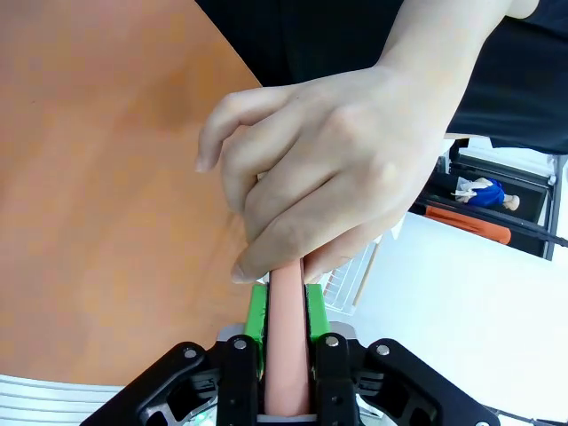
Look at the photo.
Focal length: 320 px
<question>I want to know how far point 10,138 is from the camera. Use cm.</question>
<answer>24.9 cm</answer>
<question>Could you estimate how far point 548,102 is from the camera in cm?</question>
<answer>35.0 cm</answer>
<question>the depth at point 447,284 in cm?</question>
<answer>153.6 cm</answer>
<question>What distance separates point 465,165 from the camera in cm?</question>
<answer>417.0 cm</answer>
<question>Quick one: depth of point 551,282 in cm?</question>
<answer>128.1 cm</answer>
